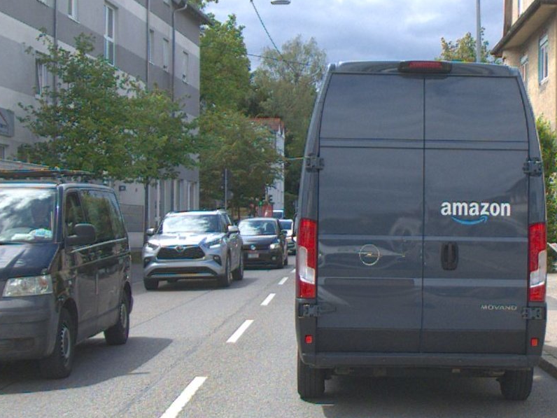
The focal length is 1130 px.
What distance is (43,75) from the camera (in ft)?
119

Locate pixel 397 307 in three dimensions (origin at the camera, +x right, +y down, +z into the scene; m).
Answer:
(0.92, 0.72, 8.63)

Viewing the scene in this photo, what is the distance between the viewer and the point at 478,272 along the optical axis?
340 inches

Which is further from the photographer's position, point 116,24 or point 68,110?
point 116,24

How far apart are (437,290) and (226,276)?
17.4 metres

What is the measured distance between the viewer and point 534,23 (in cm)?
3778

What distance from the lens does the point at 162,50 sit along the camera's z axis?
50.0 m

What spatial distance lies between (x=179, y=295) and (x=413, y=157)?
1619 cm

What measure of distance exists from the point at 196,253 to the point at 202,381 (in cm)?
1503

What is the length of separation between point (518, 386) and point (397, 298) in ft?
4.69

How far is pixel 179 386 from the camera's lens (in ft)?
34.0

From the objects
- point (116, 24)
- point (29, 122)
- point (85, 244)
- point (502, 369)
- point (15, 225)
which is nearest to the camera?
point (502, 369)

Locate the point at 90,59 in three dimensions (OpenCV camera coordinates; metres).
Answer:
(-6.49, -4.93, 40.13)

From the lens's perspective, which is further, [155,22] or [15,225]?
[155,22]

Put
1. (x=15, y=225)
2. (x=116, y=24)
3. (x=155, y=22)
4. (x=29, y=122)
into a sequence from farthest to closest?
(x=155, y=22) → (x=116, y=24) → (x=29, y=122) → (x=15, y=225)

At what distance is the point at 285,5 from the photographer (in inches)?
1241

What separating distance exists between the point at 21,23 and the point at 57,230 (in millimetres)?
23463

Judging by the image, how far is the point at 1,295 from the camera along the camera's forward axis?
10.8 m

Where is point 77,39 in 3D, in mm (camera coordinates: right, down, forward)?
(-6717, -5421, 38816)

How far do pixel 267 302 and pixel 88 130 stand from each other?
13160 mm

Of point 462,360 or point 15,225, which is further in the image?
point 15,225

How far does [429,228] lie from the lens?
8.64 metres

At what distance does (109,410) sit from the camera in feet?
30.1
